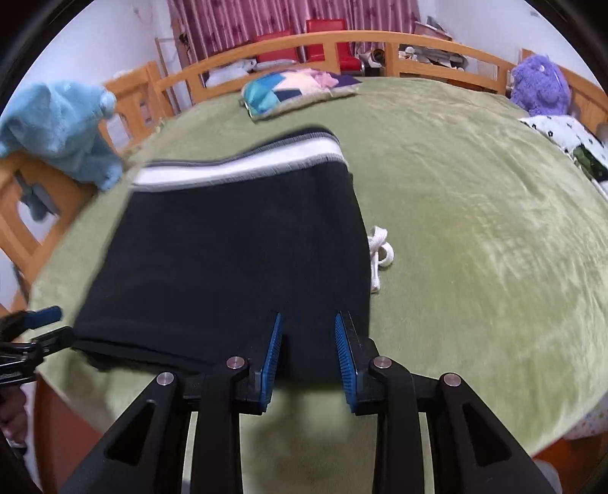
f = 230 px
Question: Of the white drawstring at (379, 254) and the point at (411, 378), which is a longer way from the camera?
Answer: The white drawstring at (379, 254)

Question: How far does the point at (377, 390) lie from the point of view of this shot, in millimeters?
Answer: Approx. 66 mm

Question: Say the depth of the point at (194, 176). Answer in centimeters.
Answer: Approx. 24.5 cm

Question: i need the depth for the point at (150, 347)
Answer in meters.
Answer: Approx. 0.129 m

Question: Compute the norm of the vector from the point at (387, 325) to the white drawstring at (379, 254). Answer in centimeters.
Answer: Approx. 6.5 cm

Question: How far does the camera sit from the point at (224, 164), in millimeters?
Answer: Approx. 247 mm

